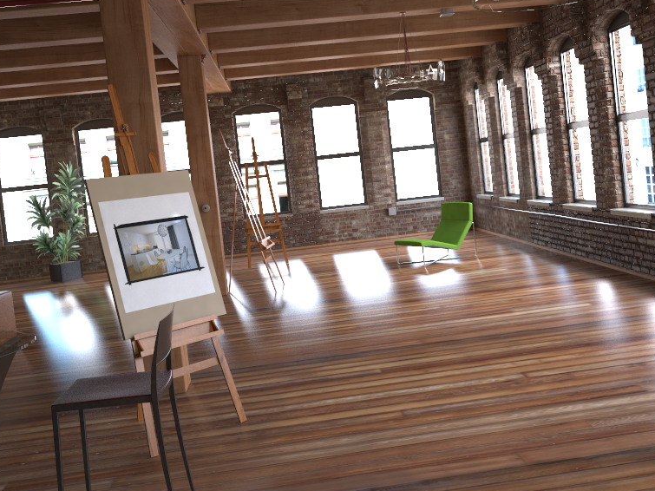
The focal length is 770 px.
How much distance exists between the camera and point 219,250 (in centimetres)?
990

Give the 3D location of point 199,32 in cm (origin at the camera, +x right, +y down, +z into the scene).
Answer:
(-140, -233, 834)

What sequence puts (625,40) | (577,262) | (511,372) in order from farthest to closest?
(577,262), (625,40), (511,372)

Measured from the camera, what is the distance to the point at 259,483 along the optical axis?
3.82 metres

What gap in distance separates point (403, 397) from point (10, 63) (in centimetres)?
714

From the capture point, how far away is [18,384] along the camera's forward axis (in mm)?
6436

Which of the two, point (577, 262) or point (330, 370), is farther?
point (577, 262)

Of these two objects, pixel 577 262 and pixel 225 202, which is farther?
pixel 225 202

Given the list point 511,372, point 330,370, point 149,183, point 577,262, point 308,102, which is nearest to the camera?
point 149,183

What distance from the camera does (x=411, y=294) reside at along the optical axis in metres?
8.50

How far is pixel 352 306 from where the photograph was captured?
8.18m

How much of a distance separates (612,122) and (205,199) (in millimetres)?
5030

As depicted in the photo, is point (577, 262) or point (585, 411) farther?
point (577, 262)

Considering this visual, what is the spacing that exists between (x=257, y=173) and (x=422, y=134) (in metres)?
3.81

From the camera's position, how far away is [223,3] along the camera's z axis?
820cm

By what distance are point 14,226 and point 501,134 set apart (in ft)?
29.9

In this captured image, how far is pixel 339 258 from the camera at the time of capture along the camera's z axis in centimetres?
1250

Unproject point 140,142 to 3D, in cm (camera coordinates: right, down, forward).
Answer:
(-131, -72, 541)

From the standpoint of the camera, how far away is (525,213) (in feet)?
38.3

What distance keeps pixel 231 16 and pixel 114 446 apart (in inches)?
201

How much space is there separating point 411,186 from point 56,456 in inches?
493

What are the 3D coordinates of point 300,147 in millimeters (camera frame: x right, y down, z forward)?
(-514, -1870, 14653)

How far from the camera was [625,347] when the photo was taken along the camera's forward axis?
542 cm
